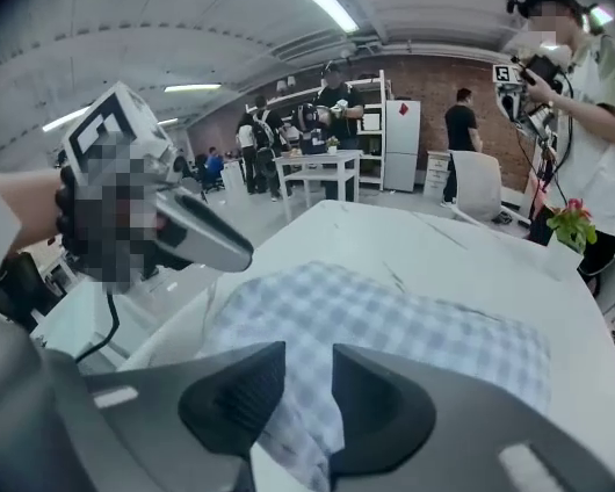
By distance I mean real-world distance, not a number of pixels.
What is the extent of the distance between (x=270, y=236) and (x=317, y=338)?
1.905 metres

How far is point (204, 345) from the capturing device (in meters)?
0.166

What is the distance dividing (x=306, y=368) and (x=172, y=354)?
16.2 centimetres

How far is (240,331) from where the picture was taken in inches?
7.10

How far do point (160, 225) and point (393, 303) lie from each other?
0.795 ft

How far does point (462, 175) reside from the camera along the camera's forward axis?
0.766 m

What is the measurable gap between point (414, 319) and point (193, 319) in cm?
27.6

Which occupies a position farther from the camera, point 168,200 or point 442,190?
point 442,190

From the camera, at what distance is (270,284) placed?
9.54 inches

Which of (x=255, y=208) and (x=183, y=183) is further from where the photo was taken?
(x=255, y=208)

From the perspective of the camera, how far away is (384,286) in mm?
216

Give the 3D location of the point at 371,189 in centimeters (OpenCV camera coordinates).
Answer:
(118.4, -105.3, 307.2)

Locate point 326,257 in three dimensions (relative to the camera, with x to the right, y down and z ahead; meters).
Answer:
(0.031, 0.018, 0.284)

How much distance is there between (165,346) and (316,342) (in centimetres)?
19.1

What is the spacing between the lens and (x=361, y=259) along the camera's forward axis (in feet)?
0.883

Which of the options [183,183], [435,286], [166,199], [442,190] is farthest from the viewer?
[442,190]

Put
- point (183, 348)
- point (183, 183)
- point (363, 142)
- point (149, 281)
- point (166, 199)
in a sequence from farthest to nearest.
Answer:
point (363, 142)
point (183, 183)
point (149, 281)
point (183, 348)
point (166, 199)

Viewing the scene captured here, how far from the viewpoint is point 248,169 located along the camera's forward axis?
136.71 inches

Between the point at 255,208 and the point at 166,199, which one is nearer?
the point at 166,199

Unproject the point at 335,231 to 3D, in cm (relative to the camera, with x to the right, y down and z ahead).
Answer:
(5.8, -3.0, 35.2)

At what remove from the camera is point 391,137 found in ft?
8.037

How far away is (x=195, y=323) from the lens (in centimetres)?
19.5

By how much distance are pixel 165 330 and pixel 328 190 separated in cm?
234.3
